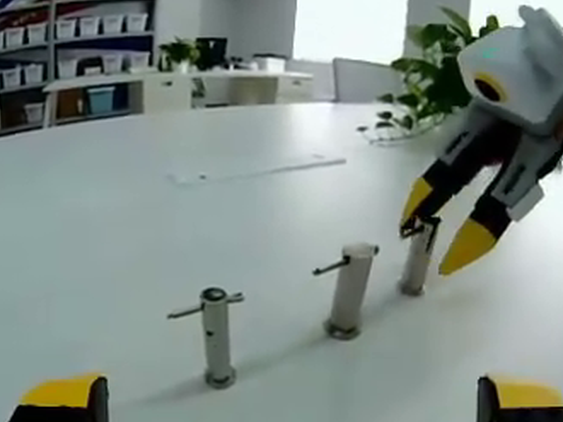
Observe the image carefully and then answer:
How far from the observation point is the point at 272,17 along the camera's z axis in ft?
14.763

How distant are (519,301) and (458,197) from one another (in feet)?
0.833

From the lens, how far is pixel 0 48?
129.71 inches

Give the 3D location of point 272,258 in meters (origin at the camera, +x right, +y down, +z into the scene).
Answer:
(-0.008, 0.042, 0.315)

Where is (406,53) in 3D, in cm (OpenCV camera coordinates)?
(108.7, -137.7, 281.9)

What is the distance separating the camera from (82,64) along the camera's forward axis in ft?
13.105

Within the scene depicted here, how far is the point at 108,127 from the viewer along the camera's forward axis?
2.606 feet

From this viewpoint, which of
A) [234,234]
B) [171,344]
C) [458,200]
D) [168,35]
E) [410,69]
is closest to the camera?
[171,344]

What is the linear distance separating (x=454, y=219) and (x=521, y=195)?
0.713ft

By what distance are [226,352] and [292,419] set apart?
0.051 m

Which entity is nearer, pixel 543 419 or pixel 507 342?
pixel 543 419

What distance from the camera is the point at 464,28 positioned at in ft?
2.367

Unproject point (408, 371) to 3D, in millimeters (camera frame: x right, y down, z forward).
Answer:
(79, 100, 200)

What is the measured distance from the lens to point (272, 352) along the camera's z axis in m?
0.213

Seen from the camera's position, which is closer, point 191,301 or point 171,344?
point 171,344

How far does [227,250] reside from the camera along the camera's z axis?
322 millimetres

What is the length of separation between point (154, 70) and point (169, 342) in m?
3.909

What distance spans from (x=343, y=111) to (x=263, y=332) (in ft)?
3.352

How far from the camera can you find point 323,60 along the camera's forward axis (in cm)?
385.1

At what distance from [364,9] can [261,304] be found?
371.7 cm

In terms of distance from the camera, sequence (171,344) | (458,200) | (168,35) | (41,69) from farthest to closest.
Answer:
(168,35) > (41,69) > (458,200) > (171,344)

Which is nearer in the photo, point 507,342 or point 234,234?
point 507,342

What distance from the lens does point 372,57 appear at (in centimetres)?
324.1
